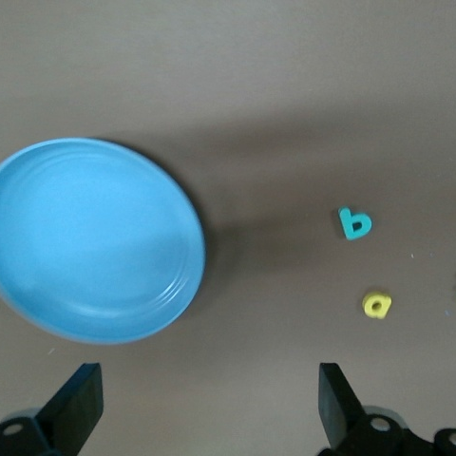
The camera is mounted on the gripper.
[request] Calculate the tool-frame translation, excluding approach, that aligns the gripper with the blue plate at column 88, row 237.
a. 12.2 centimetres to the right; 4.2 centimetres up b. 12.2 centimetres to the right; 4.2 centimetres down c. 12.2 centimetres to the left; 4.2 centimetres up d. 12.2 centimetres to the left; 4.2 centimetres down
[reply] c
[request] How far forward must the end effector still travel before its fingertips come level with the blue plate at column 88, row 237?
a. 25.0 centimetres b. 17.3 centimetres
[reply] b
